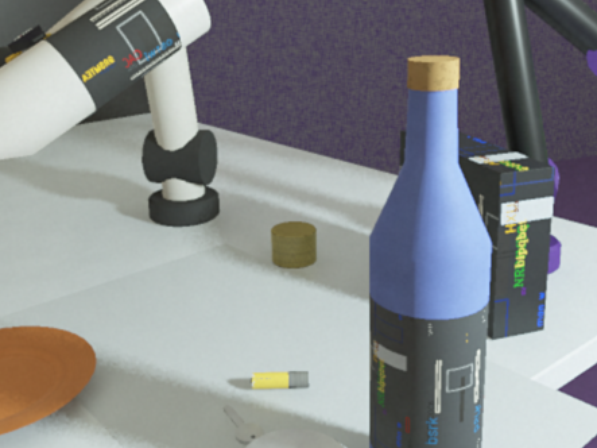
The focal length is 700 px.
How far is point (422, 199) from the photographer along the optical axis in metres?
0.419

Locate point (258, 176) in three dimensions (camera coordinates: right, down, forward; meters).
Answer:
(-0.074, -0.089, 1.269)

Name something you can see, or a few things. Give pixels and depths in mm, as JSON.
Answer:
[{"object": "bottle", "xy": [427, 319], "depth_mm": 429}, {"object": "battery", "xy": [279, 379], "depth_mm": 624}]

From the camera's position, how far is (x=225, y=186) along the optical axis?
3.970 ft

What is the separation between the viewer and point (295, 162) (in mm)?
1351

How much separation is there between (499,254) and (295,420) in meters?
0.248

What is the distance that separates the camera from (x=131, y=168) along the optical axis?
134.4 cm

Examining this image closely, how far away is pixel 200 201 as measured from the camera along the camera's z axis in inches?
40.26

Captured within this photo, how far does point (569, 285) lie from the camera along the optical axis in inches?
32.12

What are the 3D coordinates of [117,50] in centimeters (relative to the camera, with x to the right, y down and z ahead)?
(-18.2, -17.4, 68.1)

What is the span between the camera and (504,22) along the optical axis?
30.11 inches

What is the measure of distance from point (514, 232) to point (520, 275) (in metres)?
0.047

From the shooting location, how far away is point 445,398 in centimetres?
44.7
